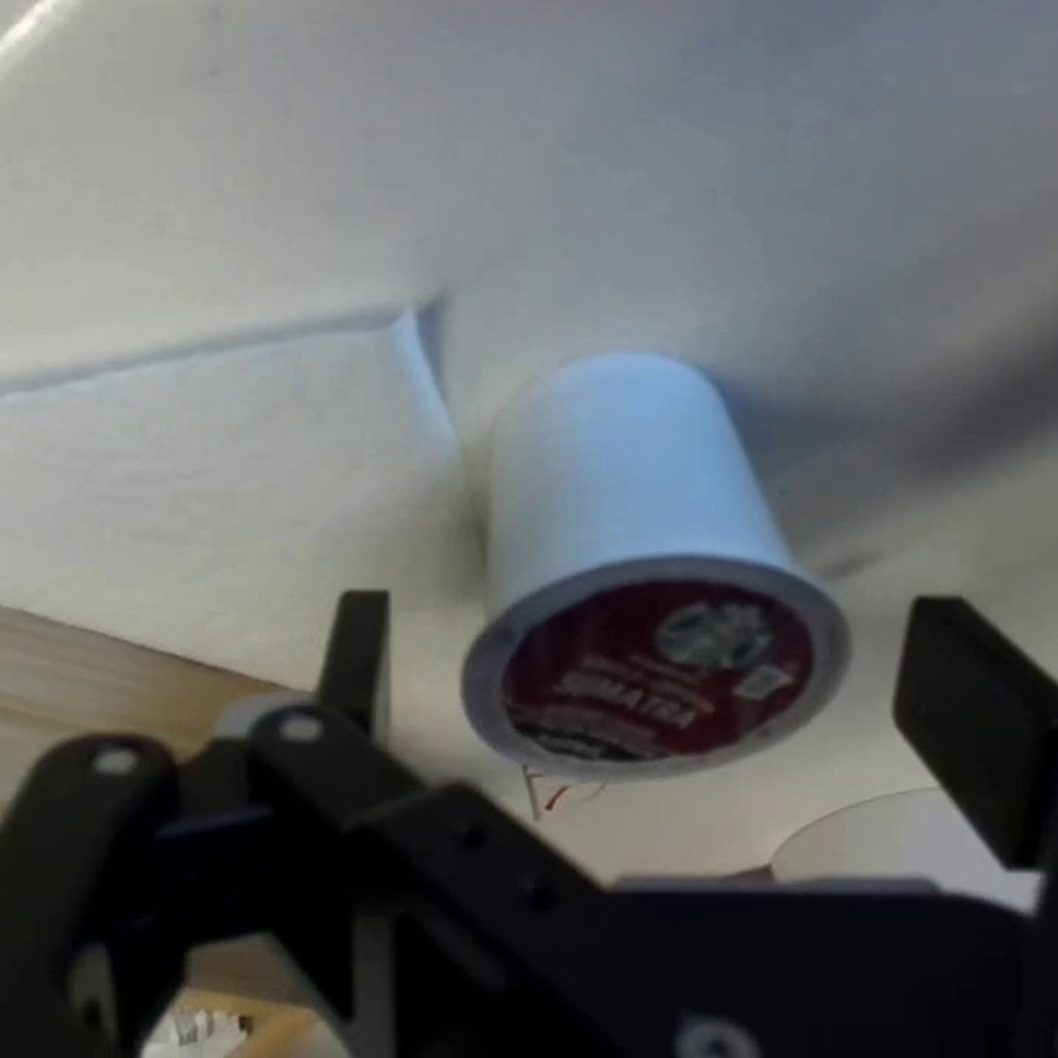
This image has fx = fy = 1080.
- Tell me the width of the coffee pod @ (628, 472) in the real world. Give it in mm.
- 44 millimetres
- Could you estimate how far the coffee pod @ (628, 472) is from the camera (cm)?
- 13.4 centimetres
